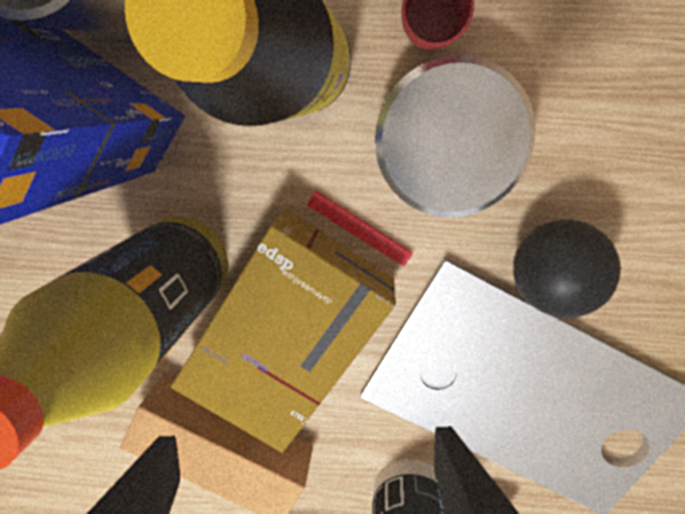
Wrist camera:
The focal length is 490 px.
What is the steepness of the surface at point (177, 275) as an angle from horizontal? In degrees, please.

90

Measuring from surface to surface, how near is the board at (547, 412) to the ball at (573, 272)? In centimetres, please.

1

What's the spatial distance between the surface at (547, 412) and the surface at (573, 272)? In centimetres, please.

13

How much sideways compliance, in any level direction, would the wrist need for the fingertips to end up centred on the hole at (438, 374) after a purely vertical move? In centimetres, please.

9

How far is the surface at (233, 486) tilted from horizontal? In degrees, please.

0

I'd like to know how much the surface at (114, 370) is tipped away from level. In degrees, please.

63

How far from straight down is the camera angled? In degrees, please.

19

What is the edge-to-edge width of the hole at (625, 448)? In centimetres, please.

3

